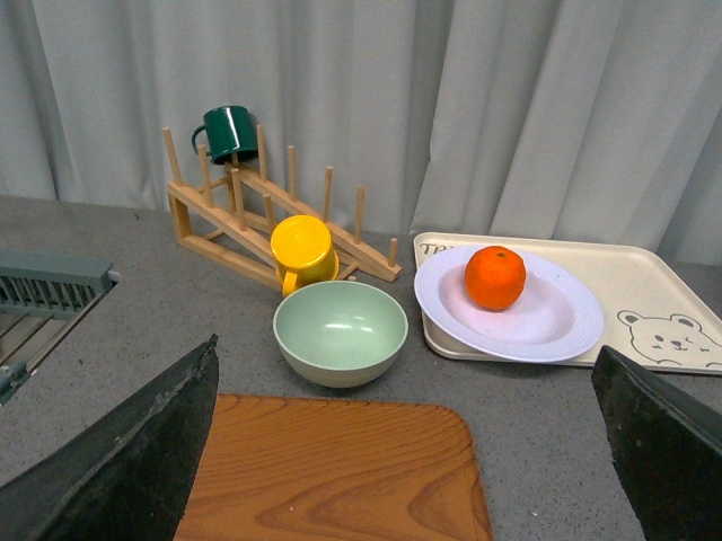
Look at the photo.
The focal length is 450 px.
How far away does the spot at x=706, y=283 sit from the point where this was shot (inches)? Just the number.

27.1

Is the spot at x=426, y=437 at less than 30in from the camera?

yes

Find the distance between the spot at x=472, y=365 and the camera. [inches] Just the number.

19.7

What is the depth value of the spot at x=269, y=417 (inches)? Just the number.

16.2

